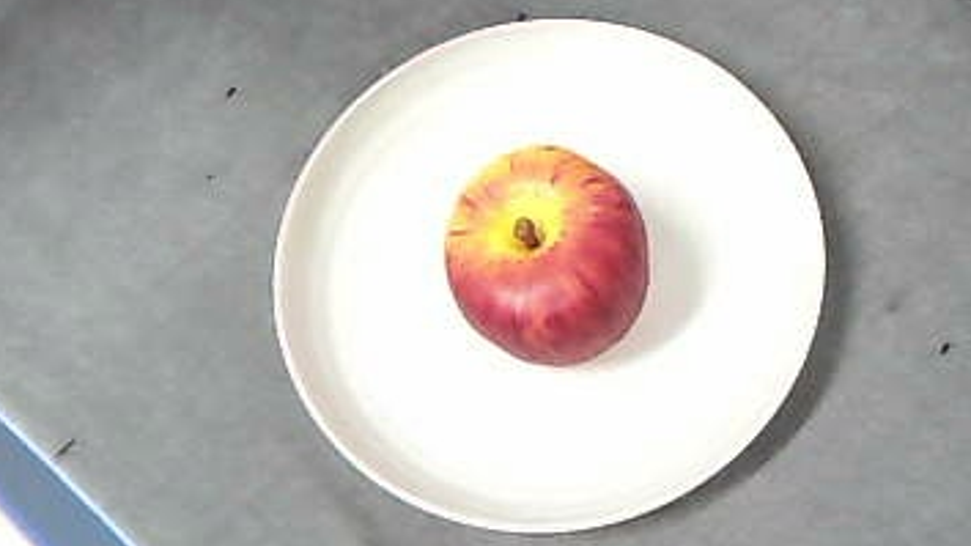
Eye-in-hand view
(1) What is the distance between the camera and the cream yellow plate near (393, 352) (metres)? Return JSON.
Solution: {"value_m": 0.462}
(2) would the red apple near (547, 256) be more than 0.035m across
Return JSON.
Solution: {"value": true}
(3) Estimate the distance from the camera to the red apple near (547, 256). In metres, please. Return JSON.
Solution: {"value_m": 0.406}
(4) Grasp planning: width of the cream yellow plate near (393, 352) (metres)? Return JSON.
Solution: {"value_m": 0.202}
